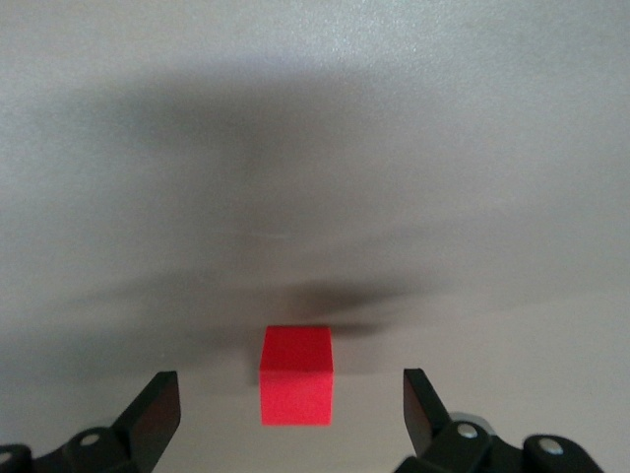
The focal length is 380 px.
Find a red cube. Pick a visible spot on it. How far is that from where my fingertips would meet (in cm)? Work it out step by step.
Where the fingertips would meet: at (292, 376), depth ≈ 16.4 cm
Red cube: at (296, 387), depth ≈ 17.9 cm
Ahead = object depth - fingertip depth = 17.9 - 16.4 = 1.5 cm
Right of the fingertips ≈ 0.1 cm
Down from the fingertips ≈ 1.1 cm
Straight-line distance = √(ahead² + right² + down²) = √(1.5² + 0.1² + 1.1²) = 1.9 cm
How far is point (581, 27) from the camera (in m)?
0.153
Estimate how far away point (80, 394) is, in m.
0.220
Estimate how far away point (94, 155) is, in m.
0.168
